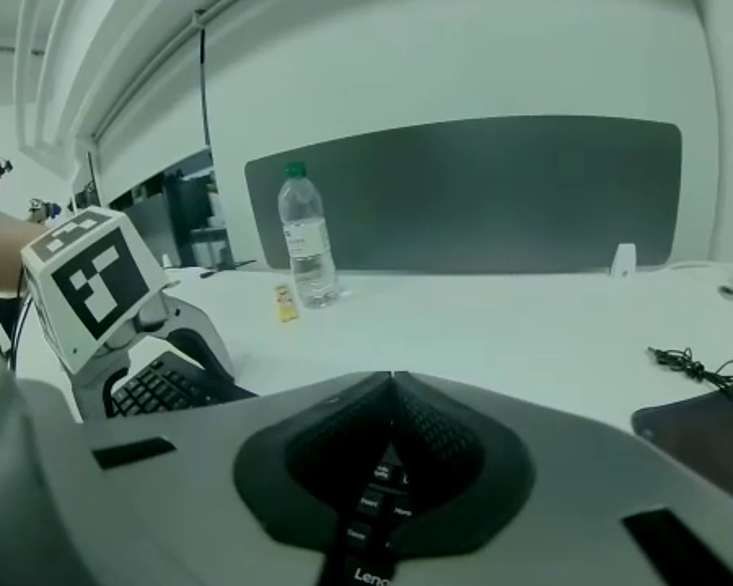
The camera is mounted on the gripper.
Would you say the spot at pixel (x=339, y=87) lies more than 39 cm from where the camera is?
a: Yes
b: No
Answer:
a
Measure the straight-line distance from the spot at pixel (x=590, y=401) to the spot at pixel (x=274, y=163).
a: 55.9 cm
b: 26.2 cm
Answer:
a
Depth to the spot at pixel (x=194, y=349), please.
a: 44.7 cm
b: 22.5 cm
Answer:
b
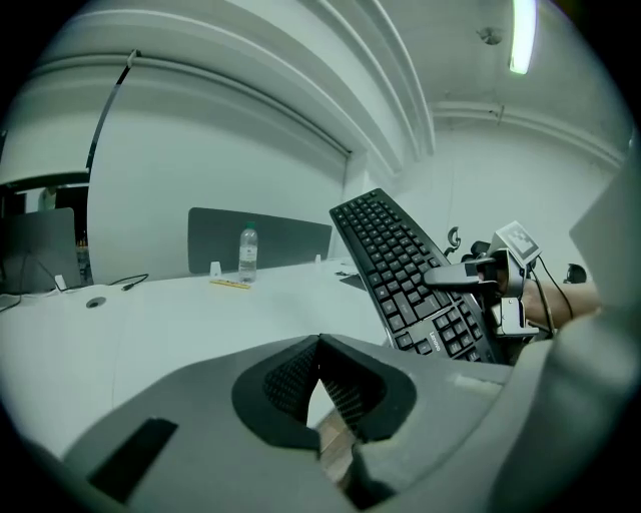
Would you say the spot at pixel (x=359, y=175) lies more than 270 cm from where the camera is?
a: Yes
b: No
Answer:
b
Measure the straight-line distance from the spot at pixel (x=406, y=126) to the spot at pixel (x=194, y=231).
a: 167.8 cm
b: 365.4 cm
Answer:
a
Depth to the spot at pixel (x=406, y=126), please.
a: 97.0 cm
b: 59.1 cm
c: 159.3 cm
Answer:
a
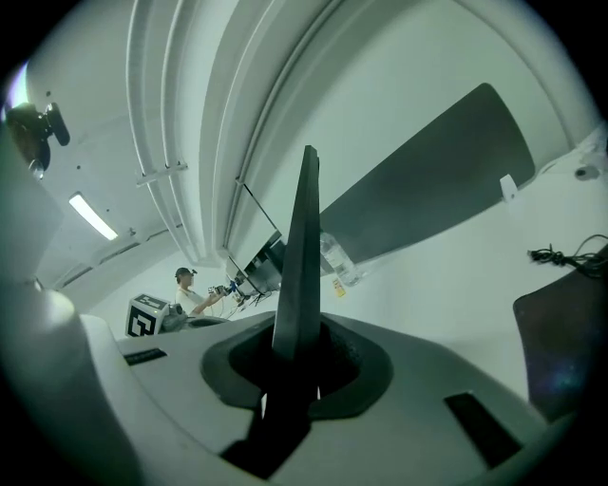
Would you say the spot at pixel (x=195, y=222) lies more than 100 cm from where the camera is?
a: Yes
b: No
Answer:
a
Measure the straight-line distance from the spot at pixel (x=389, y=259) to the spot at pixel (x=195, y=222).
a: 274.6 cm
b: 477.7 cm
Answer:
a
Depth to the spot at pixel (x=281, y=223), please.
a: 238.8 cm
b: 115.5 cm
c: 55.9 cm
d: 493.6 cm
Answer:
b
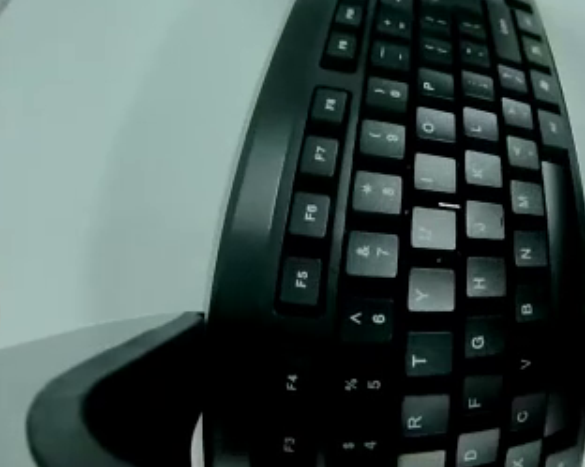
Would you say the spot at pixel (x=192, y=150) lies more than 15 cm from where the camera is?
a: Yes
b: No
Answer:
b
Measure the straight-line distance from the spot at pixel (x=278, y=224) to the spot at pixel (x=192, y=150).
a: 10.2 cm
b: 4.7 cm
c: 6.9 cm
Answer:
b
Depth to the spot at pixel (x=265, y=222), please.
a: 6.6 cm
b: 10.2 cm
Answer:
b
